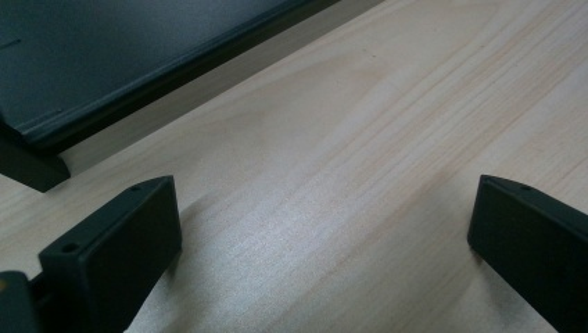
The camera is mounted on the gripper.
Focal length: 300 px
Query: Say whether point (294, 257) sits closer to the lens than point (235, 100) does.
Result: Yes.
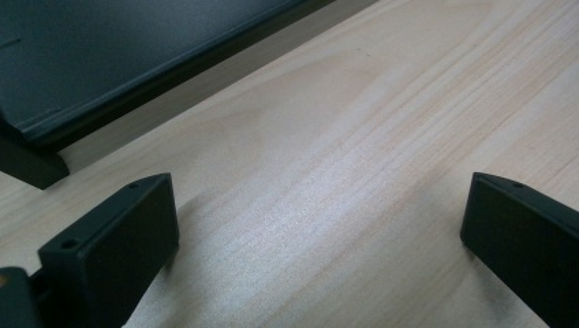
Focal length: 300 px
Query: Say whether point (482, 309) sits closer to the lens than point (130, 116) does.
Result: Yes.
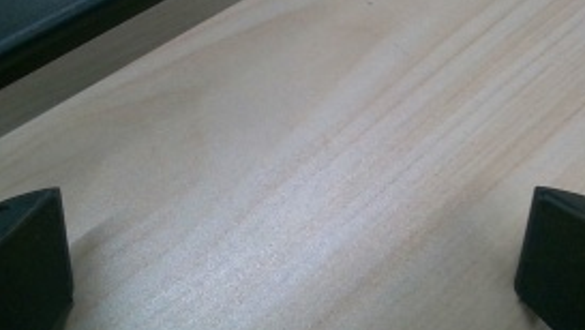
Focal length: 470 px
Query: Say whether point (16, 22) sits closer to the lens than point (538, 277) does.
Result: No.
